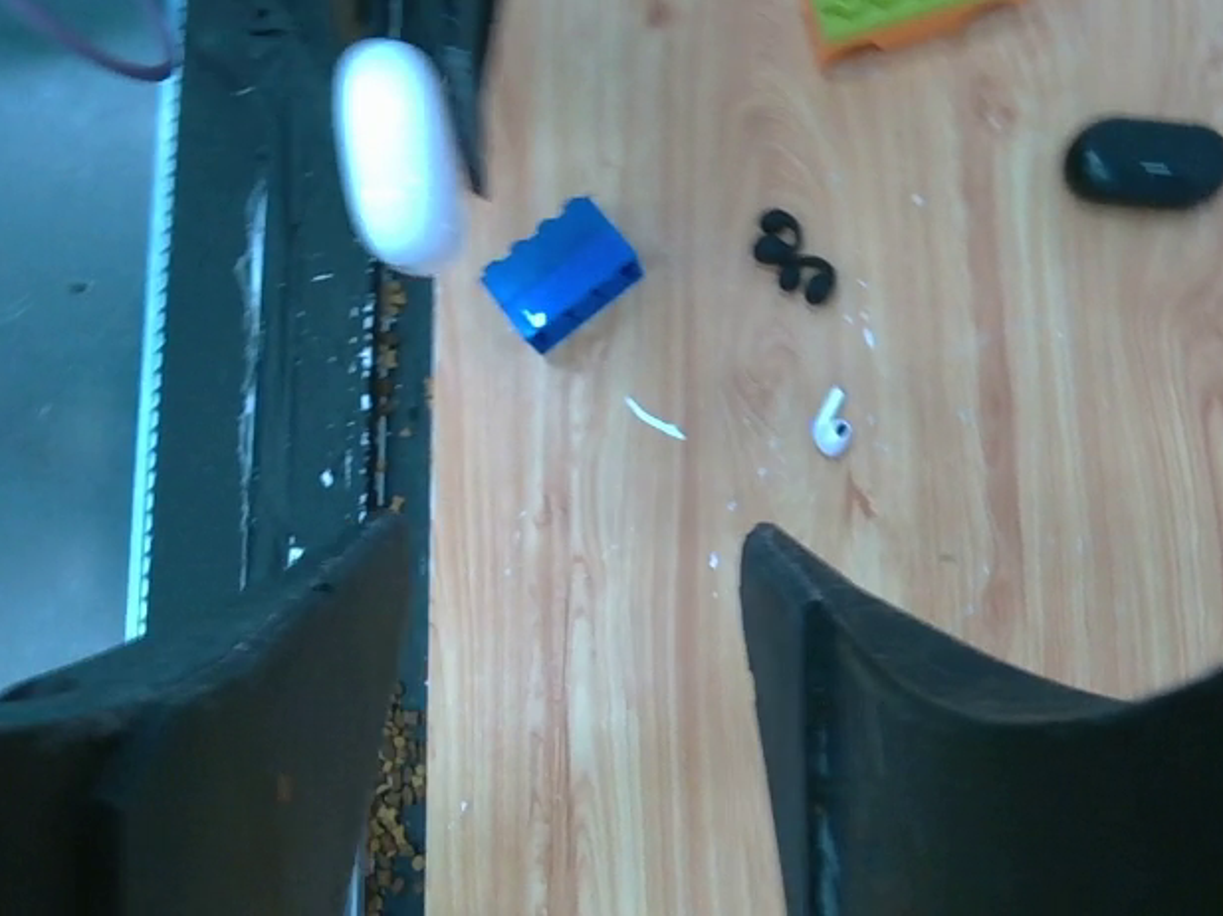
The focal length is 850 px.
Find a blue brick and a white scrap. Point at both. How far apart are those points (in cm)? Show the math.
Blue brick: at (561, 274), depth ≈ 38.9 cm
White scrap: at (655, 421), depth ≈ 40.6 cm
Gap across the image ≈ 8.0 cm
Depth gap = 40.6 - 38.9 = 1.7 cm
Distance = √(gap across the image² + depth gap²) = √(8.0² + 1.7²) = 8.2 cm
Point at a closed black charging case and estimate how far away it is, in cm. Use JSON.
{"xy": [1148, 161], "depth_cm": 36.2}
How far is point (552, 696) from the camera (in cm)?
39.7
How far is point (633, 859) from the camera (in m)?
0.382
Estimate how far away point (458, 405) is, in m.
0.422
